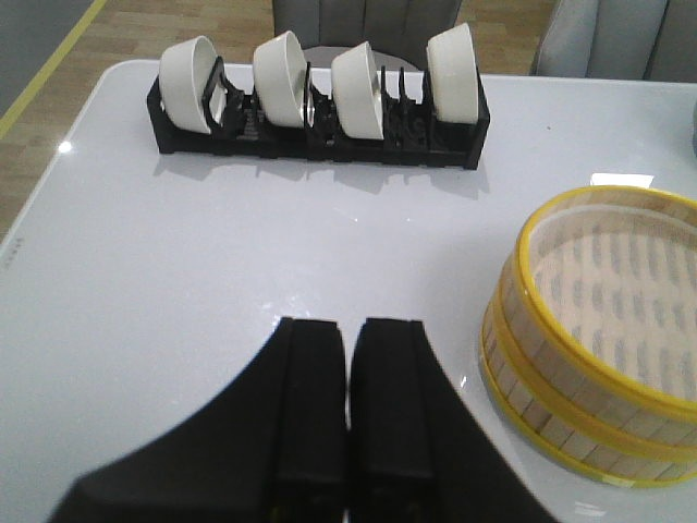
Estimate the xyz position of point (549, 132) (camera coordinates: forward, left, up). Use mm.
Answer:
(751, -280, 147)

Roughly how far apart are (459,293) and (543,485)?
0.626 ft

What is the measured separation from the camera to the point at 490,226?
61.9cm

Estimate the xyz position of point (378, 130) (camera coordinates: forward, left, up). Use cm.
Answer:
(65.8, -3.6, 13.2)

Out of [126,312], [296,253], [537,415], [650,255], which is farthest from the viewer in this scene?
[296,253]

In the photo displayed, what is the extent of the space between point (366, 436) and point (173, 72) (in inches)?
24.42

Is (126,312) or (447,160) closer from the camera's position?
(126,312)

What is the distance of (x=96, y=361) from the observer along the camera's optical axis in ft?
1.56

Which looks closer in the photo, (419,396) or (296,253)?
(419,396)

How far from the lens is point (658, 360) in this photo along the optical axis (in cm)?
40.2

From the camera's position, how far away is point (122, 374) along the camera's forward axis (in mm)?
469

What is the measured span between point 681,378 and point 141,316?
45.5cm

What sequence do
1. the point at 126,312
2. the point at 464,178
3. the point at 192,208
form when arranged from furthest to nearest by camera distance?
the point at 464,178
the point at 192,208
the point at 126,312

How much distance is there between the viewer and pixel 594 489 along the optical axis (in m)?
0.42

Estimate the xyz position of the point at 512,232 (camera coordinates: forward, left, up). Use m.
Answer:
(0.612, -0.187, 0.005)

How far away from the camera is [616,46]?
3.240 ft

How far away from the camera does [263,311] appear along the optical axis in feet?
1.71

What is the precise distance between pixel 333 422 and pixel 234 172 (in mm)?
603

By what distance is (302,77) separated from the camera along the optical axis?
68.7cm

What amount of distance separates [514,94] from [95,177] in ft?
1.96

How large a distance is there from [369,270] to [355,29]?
0.99 metres

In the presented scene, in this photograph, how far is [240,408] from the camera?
81mm
